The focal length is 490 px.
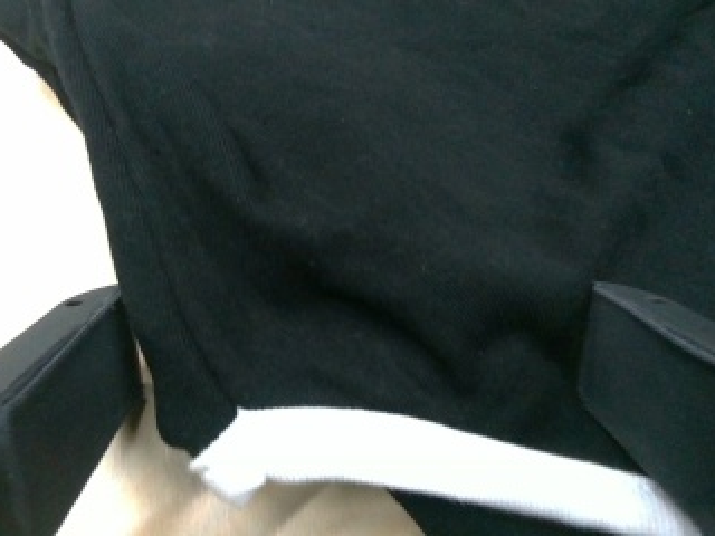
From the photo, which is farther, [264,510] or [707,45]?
[707,45]

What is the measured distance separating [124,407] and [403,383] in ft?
0.169

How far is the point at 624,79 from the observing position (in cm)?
14.8

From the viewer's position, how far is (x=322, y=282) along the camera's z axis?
0.330 feet

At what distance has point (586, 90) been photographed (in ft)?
0.474

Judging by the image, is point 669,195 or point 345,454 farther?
point 669,195

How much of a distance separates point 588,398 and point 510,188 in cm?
5.2

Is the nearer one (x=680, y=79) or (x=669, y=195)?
(x=669, y=195)

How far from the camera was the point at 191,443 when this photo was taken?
0.084 metres

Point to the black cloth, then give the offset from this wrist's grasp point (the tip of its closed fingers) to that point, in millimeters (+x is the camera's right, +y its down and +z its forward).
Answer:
[380, 202], offset (5, -22, -5)

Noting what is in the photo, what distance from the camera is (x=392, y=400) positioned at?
92mm

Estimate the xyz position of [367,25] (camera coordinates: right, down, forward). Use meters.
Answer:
(0.003, -0.075, 0.151)

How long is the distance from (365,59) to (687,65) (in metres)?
0.098

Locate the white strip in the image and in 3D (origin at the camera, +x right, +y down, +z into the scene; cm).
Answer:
(403, 458), at (0.8, 3.3, 8.4)

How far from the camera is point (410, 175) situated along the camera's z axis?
0.116 metres

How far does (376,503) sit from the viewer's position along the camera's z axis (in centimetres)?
8.9

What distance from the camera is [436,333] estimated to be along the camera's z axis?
98 millimetres

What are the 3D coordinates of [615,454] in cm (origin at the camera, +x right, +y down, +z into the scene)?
(4.5, 3.3, 8.9)

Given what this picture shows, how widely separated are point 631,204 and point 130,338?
0.374 ft
